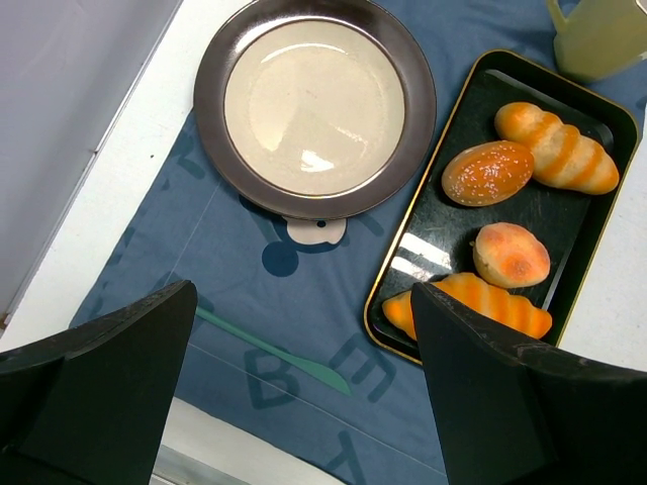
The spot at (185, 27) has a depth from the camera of 39.4cm.
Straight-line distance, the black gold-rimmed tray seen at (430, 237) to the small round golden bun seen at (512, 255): 7.5cm.
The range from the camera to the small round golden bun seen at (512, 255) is 34.4cm.
